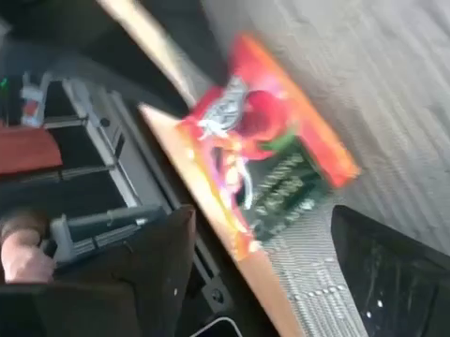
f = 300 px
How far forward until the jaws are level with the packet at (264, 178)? Roughly 19 mm ahead of the tips.
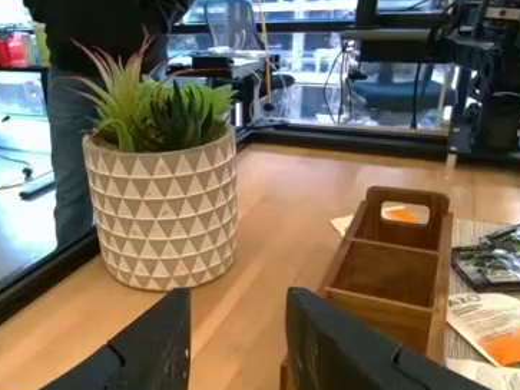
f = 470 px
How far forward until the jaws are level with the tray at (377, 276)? Roughly 220 mm ahead of the tips.
